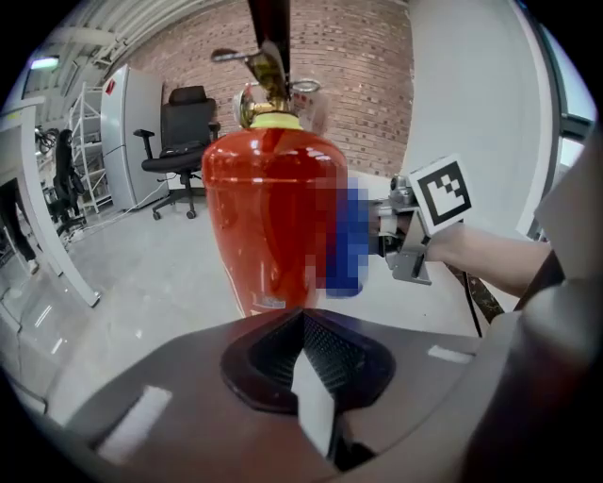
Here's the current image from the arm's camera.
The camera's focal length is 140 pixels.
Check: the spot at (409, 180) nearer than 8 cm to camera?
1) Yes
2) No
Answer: 2) No
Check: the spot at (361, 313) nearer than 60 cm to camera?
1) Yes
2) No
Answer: 1) Yes
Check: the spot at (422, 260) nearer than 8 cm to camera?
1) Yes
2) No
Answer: 2) No
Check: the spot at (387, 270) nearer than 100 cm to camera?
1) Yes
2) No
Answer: 1) Yes
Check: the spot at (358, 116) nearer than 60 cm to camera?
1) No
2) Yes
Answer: 1) No
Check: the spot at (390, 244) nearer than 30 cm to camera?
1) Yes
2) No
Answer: 1) Yes
